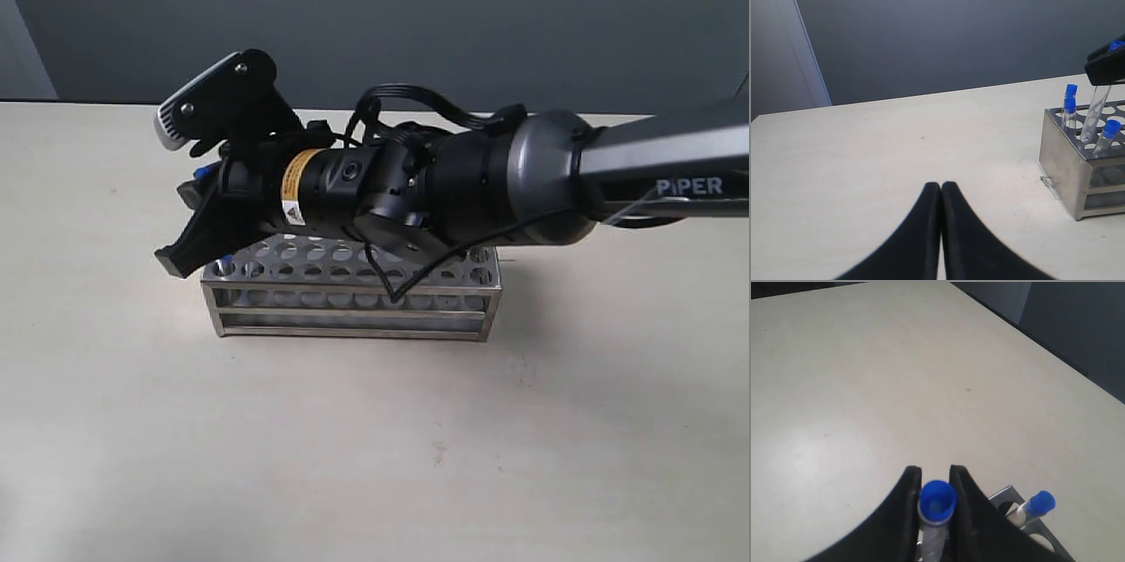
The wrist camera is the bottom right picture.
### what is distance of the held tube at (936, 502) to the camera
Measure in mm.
106 mm

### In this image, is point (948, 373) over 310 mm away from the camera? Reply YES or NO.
YES

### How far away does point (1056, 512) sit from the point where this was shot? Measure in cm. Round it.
30 cm

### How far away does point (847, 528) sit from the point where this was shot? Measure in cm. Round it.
27 cm

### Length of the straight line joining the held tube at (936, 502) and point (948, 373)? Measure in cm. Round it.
36 cm

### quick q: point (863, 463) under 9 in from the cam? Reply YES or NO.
NO

